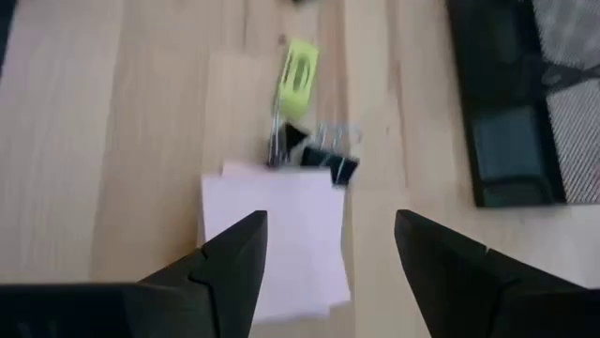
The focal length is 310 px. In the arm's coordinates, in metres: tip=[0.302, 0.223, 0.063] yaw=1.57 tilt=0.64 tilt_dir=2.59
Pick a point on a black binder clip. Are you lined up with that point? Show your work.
Black binder clip: at (322, 156)
Where the gripper would land if lowered vertically: (276, 221)
Offset right in the picture: about 0.030 m
Offset up in the picture: about 0.040 m
Picture right, in the arm's axes = (cos(yaw), sin(yaw)) = (cos(1.57), sin(1.57)) = (0.001, 1.000)
Picture up, in the arm's axes = (-sin(yaw), cos(yaw)) = (-1.000, 0.001)
Move = offset right * picture right + offset up * picture up = 0.030 * (0.001, 1.000) + 0.040 * (-1.000, 0.001) = (-0.040, 0.030) m
Goal = tip + move = (0.302, 0.223) + (-0.040, 0.030) = (0.262, 0.253) m
Length of the move = sqrt((-0.040)^2 + 0.030^2) = 0.050 m
Lined up (within 0.02 m)? 0.050 >= 0.02, so no
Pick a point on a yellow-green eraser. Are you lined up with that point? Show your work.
Yellow-green eraser: at (298, 71)
Where the gripper would land if lowered vertically: (276, 221)
Offset right in the picture: about 0.017 m
Offset up in the picture: about 0.098 m
Picture right, in the arm's axes = (cos(yaw), sin(yaw)) = (cos(1.57), sin(1.57)) = (0.001, 1.000)
Picture up, in the arm's axes = (-sin(yaw), cos(yaw)) = (-1.000, 0.001)
Move = offset right * picture right + offset up * picture up = 0.017 * (0.001, 1.000) + 0.098 * (-1.000, 0.001) = (-0.098, 0.017) m
Goal = tip + move = (0.302, 0.223) + (-0.098, 0.017) = (0.204, 0.240) m
Length of the move = sqrt((-0.098)^2 + 0.017^2) = 0.099 m
Lined up (within 0.02 m)? 0.099 >= 0.02, so no
